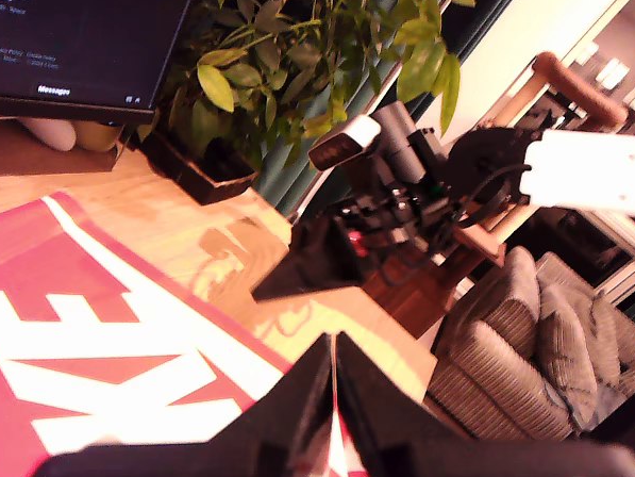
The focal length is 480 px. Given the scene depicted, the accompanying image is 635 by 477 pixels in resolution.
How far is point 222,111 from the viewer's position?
0.569 m

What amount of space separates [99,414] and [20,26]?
0.289 meters

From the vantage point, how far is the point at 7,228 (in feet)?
1.456

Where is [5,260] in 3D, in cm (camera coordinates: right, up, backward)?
(-26.7, -1.9, -41.7)

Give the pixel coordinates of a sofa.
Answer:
[544, 343]

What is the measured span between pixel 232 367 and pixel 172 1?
0.341 meters

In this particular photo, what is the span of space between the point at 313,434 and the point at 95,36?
1.338 ft

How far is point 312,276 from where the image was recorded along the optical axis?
1.244 ft

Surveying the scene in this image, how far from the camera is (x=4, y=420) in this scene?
322 mm

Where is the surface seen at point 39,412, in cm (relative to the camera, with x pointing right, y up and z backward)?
(-19.5, -12.2, -33.9)

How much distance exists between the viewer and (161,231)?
0.568m

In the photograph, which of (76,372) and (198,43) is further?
(198,43)

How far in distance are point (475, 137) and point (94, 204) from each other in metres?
0.404

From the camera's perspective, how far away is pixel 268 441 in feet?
0.257

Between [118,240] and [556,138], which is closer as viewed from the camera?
[556,138]

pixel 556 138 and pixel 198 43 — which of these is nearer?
pixel 556 138

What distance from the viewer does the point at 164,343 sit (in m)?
0.449

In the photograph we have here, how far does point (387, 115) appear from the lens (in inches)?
16.79
